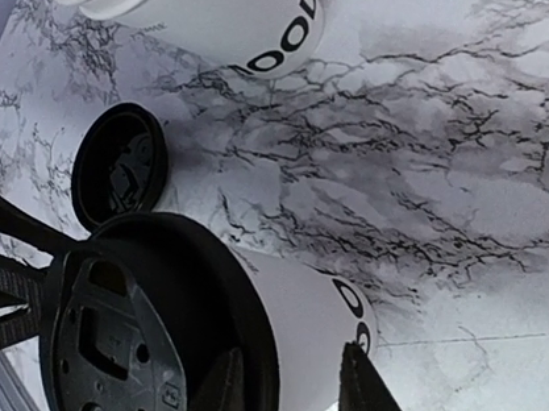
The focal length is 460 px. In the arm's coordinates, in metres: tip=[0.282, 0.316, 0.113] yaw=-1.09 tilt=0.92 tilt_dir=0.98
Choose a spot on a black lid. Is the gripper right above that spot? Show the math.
Black lid: pixel (120, 170)
Going straight down, the gripper lands at: (418, 325)
Error right in the picture ≈ -0.197 m
Error up in the picture ≈ 0.095 m
Picture right, in the arm's axes = (cos(yaw), sin(yaw)) = (cos(-1.09), sin(-1.09)) = (0.462, -0.887)
Picture up, in the arm's axes = (-sin(yaw), cos(yaw)) = (0.887, 0.462)
Move = error right × picture right + error up × picture up = -0.197 × (0.462, -0.887) + 0.095 × (0.887, 0.462) = (-0.007, 0.219) m
New position = tip + move = (0.282, 0.316) + (-0.007, 0.219) = (0.275, 0.535) m
Length of the move = √((-0.007)² + 0.219²) = 0.219 m
Lined up (within 0.02 m)? 0.219 ≥ 0.02, so no
